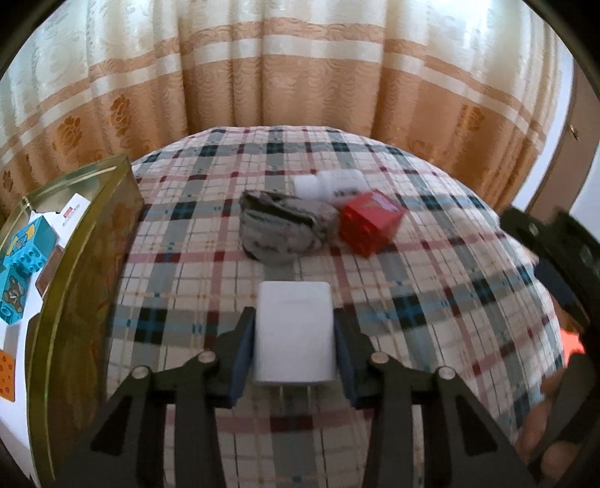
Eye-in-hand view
(1) How wide should I open the fingers to get around the white charger? Tell me briefly.
Solution: That'd be about 36 mm.
(2) Estimate depth: the white charger. Tell me briefly.
Solution: 97 mm.
